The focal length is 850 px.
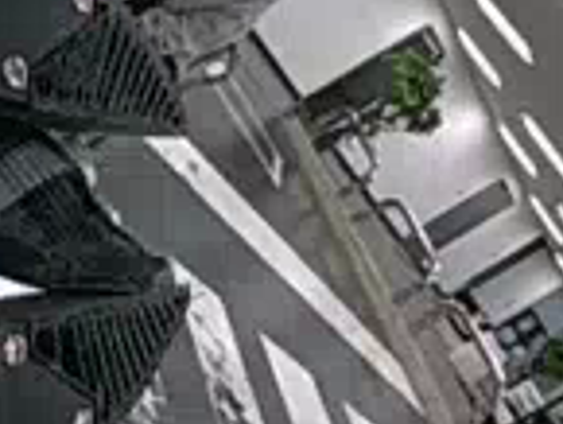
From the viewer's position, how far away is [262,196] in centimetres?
611.0

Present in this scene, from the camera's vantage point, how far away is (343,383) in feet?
16.569

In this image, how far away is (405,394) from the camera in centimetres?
678.2

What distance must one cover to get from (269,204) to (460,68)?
3.948m

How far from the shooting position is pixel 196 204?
441.3cm

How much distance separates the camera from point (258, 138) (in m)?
7.440

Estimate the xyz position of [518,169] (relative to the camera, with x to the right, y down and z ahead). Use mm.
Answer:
(2721, -493, 9409)

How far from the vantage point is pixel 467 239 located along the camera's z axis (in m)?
9.998

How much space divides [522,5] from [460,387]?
362.6cm

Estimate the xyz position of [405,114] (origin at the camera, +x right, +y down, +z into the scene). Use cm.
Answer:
(135.7, -105.3, 906.4)

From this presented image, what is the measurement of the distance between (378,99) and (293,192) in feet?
7.158

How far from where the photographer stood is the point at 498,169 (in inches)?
370.12

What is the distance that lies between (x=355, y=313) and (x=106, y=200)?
3807 mm

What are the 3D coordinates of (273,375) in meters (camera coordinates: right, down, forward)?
(-0.019, 0.737, 3.900)

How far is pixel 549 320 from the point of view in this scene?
986.3 cm

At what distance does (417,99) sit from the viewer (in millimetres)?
8989

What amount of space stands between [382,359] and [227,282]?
290.5 centimetres

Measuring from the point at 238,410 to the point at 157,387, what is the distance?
22.68 inches
